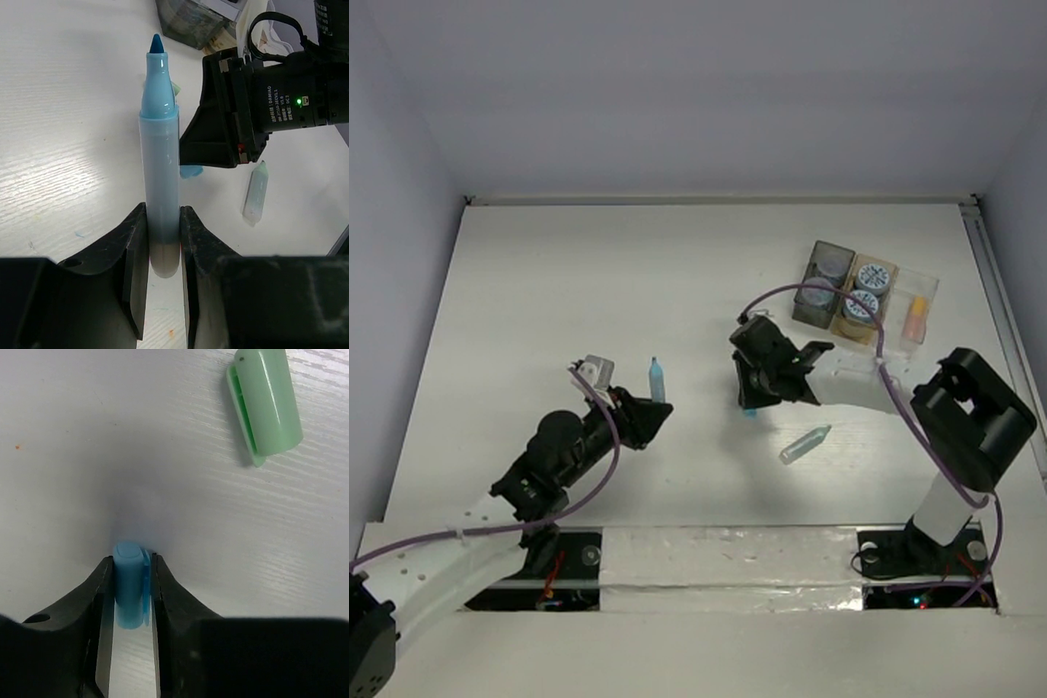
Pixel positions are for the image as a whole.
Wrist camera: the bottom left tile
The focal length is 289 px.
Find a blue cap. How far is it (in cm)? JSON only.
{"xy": [128, 592], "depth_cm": 13.7}
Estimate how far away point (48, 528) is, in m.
0.154
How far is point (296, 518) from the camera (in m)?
0.131
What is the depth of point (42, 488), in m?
0.146
